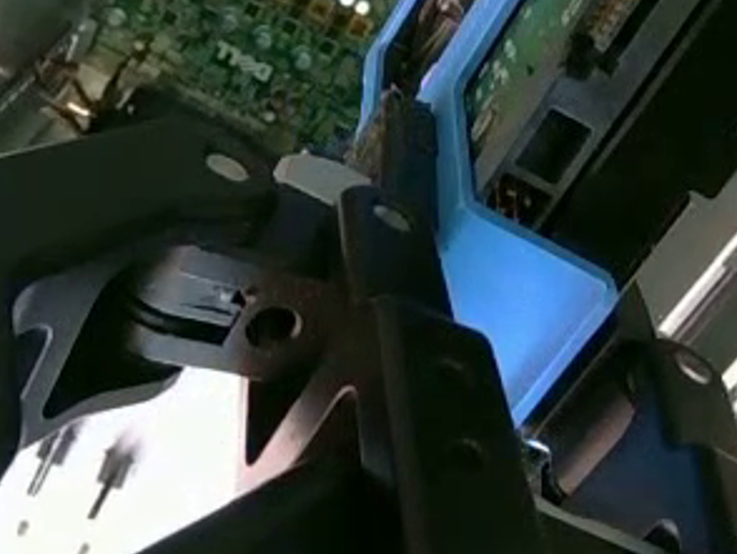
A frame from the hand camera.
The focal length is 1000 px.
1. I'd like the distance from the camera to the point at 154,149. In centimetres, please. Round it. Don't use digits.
Eleven centimetres.
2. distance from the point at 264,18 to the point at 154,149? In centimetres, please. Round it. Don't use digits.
Thirty-four centimetres.
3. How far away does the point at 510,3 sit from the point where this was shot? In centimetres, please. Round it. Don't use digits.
Fifteen centimetres.
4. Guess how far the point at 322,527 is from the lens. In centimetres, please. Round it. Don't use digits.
Eight centimetres.
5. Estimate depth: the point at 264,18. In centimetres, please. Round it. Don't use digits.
Forty-three centimetres.
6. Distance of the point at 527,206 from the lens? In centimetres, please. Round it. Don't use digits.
Fourteen centimetres.
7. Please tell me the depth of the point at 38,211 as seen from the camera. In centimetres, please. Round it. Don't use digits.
Nine centimetres.
